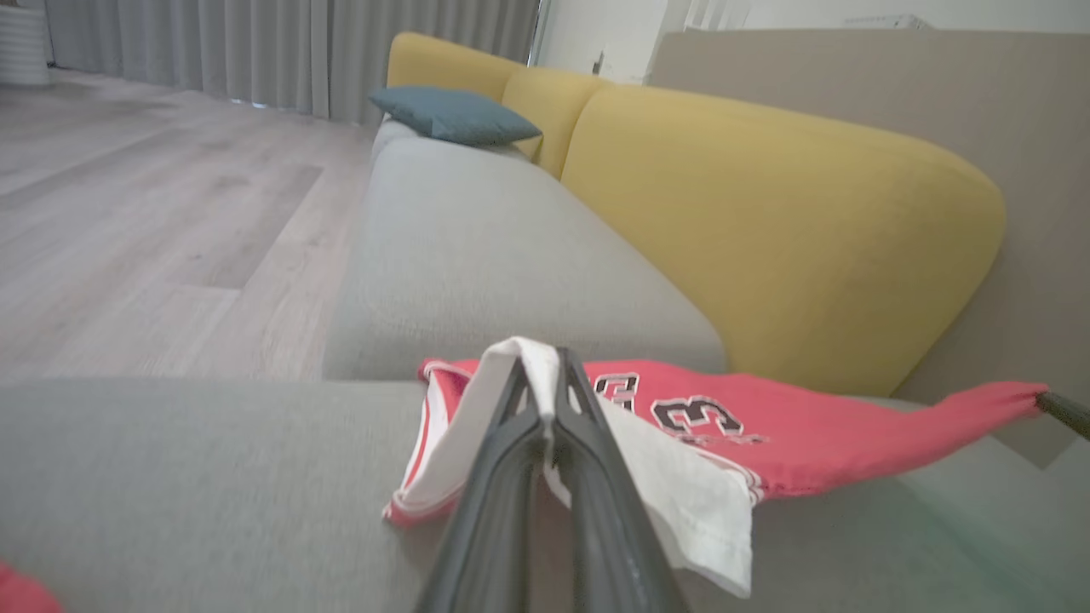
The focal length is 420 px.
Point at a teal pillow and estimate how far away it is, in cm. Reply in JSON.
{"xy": [456, 116], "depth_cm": 139.2}
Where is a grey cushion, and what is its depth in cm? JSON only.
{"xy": [486, 260], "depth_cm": 58.2}
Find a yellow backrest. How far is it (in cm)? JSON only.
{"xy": [819, 224], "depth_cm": 56.8}
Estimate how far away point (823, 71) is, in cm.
91.9
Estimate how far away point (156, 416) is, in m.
0.248
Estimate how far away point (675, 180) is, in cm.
87.1
